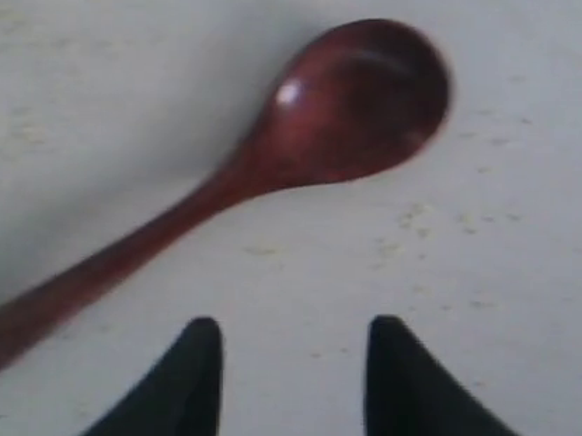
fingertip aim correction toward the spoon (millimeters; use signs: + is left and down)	-19, -26
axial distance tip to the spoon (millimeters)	91
